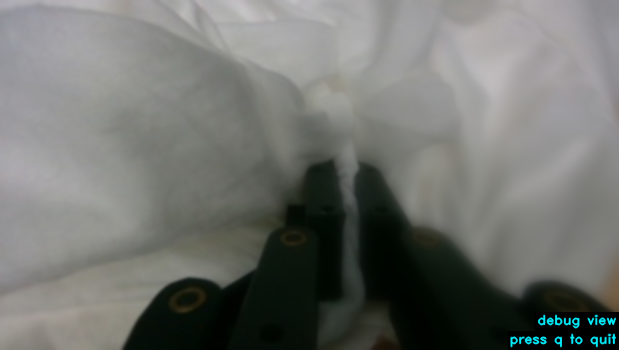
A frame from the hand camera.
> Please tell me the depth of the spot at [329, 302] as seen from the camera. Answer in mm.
81
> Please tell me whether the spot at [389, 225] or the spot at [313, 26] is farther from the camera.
spot at [313, 26]
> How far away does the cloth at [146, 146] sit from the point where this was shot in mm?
112
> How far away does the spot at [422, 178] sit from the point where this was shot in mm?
126
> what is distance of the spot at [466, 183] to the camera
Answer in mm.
125
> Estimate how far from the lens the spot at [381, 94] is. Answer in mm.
150
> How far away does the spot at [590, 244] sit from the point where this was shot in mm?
104
